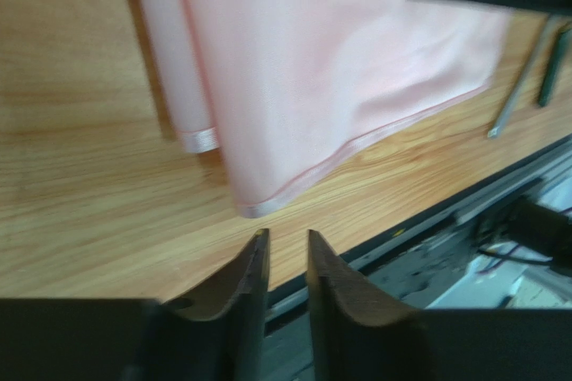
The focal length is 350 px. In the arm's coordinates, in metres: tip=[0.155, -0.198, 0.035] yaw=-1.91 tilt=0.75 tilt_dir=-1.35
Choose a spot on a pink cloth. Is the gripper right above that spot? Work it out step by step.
Pink cloth: at (297, 77)
Spot straight below the gripper: (255, 212)
Offset right in the image ≈ 0.030 m
Offset up in the image ≈ 0.058 m
Image right, in the arm's axes = (cos(yaw), sin(yaw)) = (cos(-1.91), sin(-1.91)) = (-0.333, -0.943)
Image up, in the arm's axes = (-sin(yaw), cos(yaw)) = (0.943, -0.333)
Move = offset right × image right + offset up × image up = 0.030 × (-0.333, -0.943) + 0.058 × (0.943, -0.333) = (0.045, -0.048) m
Goal = tip + move = (0.155, -0.198) + (0.045, -0.048) = (0.200, -0.246) m
Distance to move = √(0.045² + (-0.048)²) = 0.066 m
Lined up (within 0.02 m)? 0.066 ≥ 0.02, so no
